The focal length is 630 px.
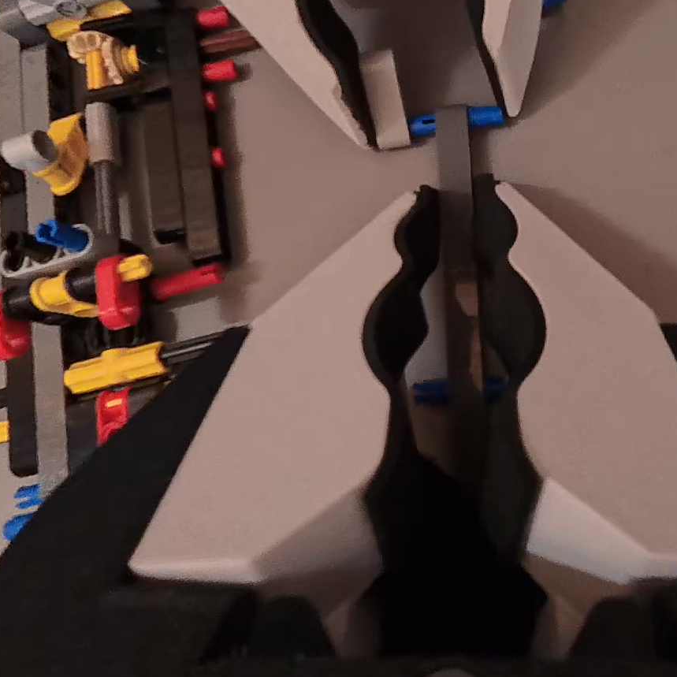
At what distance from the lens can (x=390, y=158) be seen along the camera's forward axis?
153mm

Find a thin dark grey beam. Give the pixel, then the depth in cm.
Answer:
[454,149], 14.1 cm

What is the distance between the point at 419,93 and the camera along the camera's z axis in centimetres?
15.3

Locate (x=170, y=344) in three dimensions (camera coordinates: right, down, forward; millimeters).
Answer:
(-36, -1, 157)

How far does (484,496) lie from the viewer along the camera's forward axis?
12.5 centimetres

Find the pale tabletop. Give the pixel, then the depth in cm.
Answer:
(646, 87), 13.4 cm

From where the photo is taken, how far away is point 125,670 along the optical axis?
64mm

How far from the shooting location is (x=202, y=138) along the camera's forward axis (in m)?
0.162

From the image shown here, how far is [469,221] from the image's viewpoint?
0.463ft

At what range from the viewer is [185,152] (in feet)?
0.533

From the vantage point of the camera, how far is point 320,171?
0.159 meters
